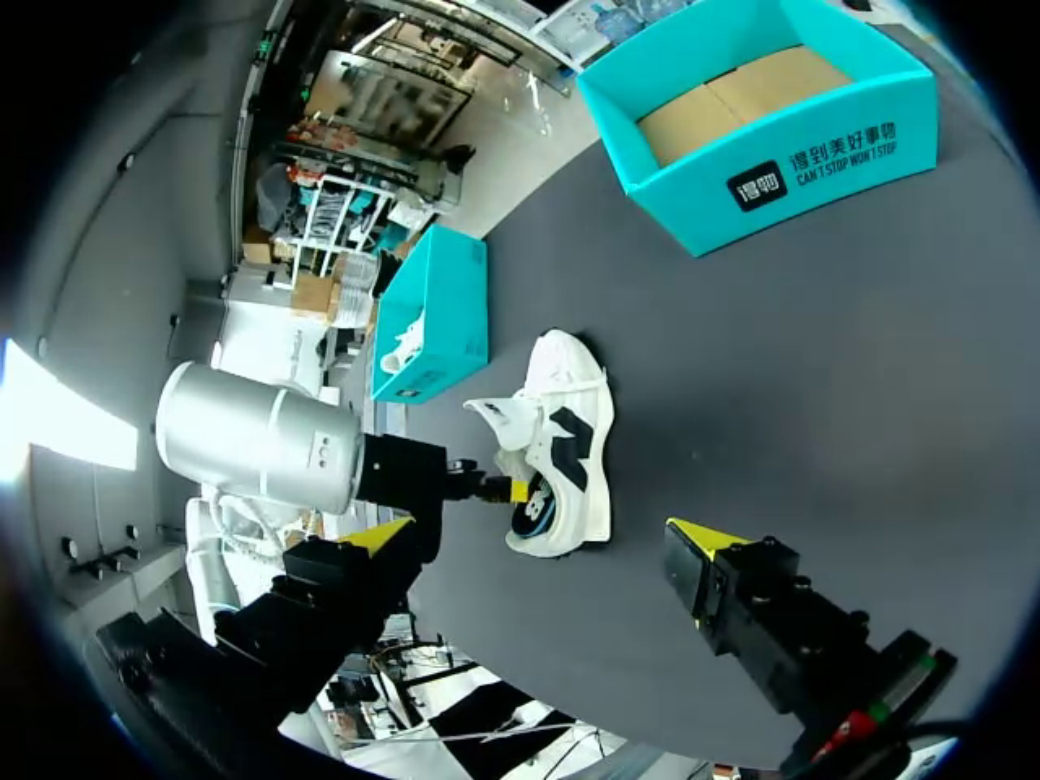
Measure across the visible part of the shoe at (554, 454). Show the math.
Real size ≈ 23.6 cm
Opposite edges: (528, 368), (582, 543)
Apparent size = √((582 − 528)² + (543 − 368)²) = 183 px
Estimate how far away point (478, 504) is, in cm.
63.5
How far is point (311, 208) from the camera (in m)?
2.489
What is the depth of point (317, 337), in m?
3.953
